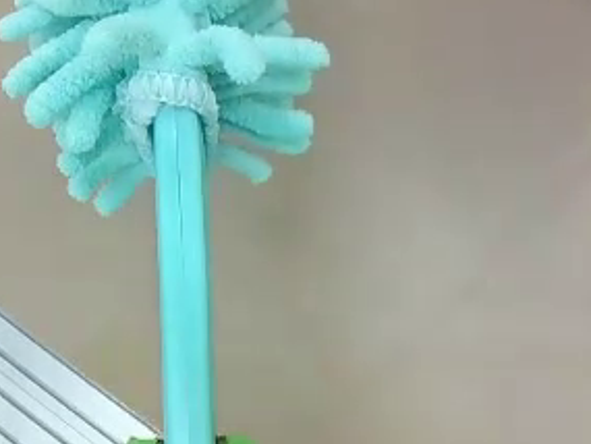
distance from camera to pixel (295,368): 18 inches
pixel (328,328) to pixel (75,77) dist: 14 inches
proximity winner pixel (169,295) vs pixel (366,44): pixel (169,295)
